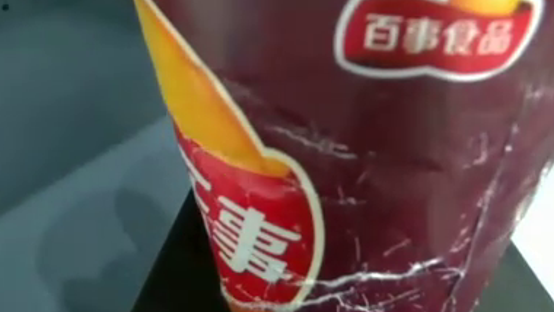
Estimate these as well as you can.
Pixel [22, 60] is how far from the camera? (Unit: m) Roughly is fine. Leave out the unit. 0.34
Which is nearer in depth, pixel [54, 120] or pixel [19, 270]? pixel [19, 270]
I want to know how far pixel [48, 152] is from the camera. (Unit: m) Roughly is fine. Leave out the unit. 0.30
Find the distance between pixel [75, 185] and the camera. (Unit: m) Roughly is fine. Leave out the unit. 0.29
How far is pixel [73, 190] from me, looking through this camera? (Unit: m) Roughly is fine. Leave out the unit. 0.29
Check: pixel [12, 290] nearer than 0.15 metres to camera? No
